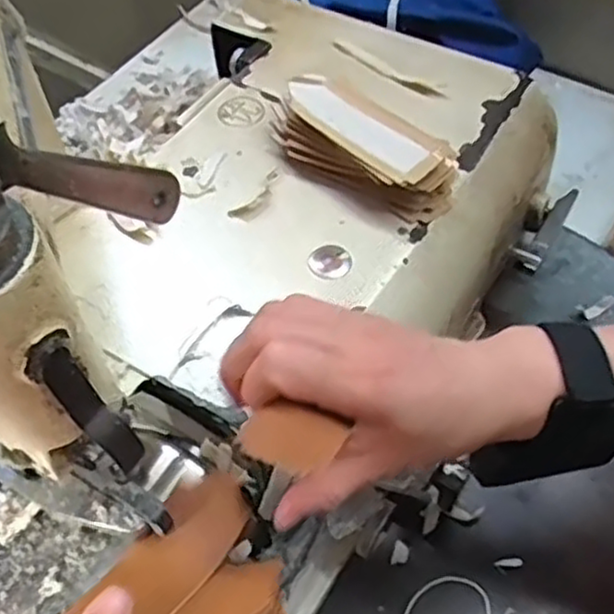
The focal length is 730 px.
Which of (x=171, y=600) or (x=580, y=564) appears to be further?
(x=580, y=564)

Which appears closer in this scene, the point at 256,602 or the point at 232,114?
the point at 256,602

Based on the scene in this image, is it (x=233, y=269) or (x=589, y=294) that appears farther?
(x=589, y=294)

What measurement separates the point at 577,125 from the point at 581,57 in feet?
0.27

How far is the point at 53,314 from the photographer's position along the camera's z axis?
22.8 centimetres

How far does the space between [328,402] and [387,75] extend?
0.944 ft

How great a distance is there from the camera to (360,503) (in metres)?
0.36

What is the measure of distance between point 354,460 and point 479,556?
182mm

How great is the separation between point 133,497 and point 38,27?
958mm

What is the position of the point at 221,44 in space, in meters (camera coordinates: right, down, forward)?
(-0.065, -0.199, 0.557)

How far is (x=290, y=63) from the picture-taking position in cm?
51.7

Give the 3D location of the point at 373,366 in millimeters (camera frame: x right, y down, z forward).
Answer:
(28, 25, 303)

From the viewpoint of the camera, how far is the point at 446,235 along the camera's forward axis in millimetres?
436

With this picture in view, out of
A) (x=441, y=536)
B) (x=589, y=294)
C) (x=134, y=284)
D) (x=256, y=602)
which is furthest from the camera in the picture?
(x=589, y=294)

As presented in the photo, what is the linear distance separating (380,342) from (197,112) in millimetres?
253

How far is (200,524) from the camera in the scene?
1.072 feet

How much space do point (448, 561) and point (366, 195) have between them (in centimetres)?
23.2

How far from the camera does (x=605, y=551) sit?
0.45 m

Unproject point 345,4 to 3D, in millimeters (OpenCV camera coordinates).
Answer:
(35, -278, 676)

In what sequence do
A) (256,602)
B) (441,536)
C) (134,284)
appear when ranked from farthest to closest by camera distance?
(441,536) → (134,284) → (256,602)

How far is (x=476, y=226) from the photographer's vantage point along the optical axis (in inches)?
17.84

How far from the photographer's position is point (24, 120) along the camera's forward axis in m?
0.29

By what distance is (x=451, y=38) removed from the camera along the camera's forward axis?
2.055 ft
